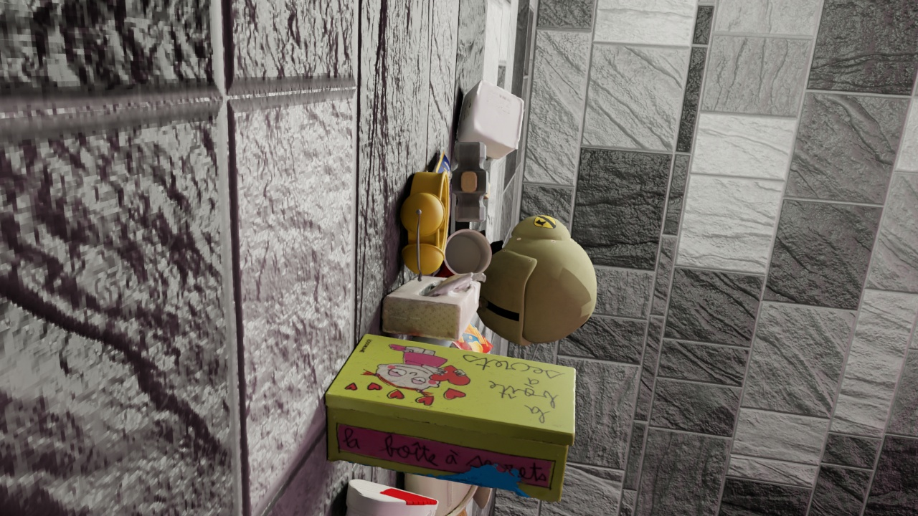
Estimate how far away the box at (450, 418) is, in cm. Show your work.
Endpoints: (327, 390), (574, 437)
Actual size ≈ 23.9 cm
Size in the image = √((574 − 327)² + (437 − 390)²) = 251 px
Focal length ≈ 660 px
Depth = focal length × actual size / size in the image = 660 × 23.9 / 251 = 62.8 cm
